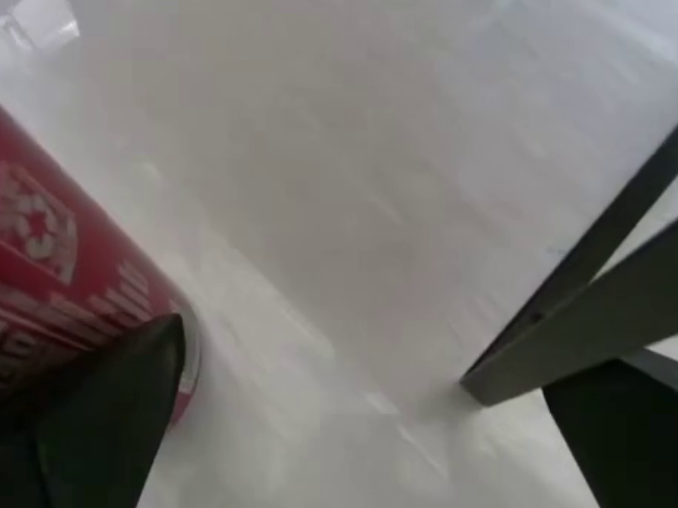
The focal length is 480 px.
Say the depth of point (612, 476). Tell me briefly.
Point (612, 476) lies at roughly 8.6cm from the camera.
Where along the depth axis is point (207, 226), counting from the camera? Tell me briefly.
From the viewpoint of this photo, point (207, 226) is 17.1cm away.
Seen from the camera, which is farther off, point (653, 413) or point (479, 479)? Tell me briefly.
Of the pair point (653, 413) and point (479, 479), the one farther out is point (479, 479).
